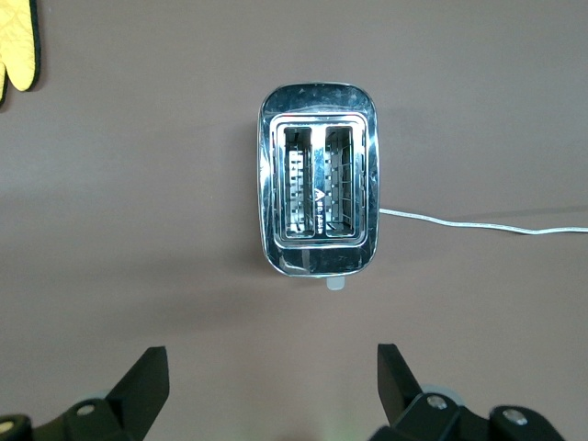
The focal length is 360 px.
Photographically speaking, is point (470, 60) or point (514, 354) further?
point (514, 354)

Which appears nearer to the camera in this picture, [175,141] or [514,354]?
[175,141]

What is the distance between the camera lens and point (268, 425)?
0.68 m

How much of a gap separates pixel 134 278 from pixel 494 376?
2.317 feet

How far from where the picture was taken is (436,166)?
0.64 m

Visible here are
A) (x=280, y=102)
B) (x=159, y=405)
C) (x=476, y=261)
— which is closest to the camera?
(x=159, y=405)

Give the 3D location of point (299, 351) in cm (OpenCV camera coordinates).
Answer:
(0.7, 24.3, 66.6)

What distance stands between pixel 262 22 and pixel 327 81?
0.15 metres

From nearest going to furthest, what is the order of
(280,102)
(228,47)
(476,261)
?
(280,102) < (228,47) < (476,261)

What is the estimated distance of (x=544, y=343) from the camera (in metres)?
0.68

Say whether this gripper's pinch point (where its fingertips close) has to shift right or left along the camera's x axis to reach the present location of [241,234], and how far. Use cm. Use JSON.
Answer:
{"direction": "left", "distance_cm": 8.8}

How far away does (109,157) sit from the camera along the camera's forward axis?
616 mm

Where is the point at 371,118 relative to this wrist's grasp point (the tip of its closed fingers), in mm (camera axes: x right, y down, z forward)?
(106, -189, 283)

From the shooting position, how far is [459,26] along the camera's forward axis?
2.002ft

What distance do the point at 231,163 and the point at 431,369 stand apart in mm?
538

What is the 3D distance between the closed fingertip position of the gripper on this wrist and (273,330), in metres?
0.52

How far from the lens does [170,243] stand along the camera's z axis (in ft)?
2.09

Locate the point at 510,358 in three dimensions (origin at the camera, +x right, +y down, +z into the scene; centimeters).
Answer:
(41.3, 26.4, 67.9)

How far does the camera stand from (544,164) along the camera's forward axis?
25.21 inches

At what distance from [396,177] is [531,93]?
283 millimetres

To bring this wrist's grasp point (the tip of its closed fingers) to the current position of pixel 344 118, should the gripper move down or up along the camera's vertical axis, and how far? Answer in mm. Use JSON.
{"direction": "up", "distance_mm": 190}

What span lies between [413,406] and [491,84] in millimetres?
672

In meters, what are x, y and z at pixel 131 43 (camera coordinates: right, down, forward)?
(-0.279, -0.303, 0.598)

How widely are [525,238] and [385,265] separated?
267mm

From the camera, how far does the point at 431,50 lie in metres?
0.61

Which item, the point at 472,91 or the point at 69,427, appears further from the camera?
the point at 472,91

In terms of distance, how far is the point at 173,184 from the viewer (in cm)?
62.6
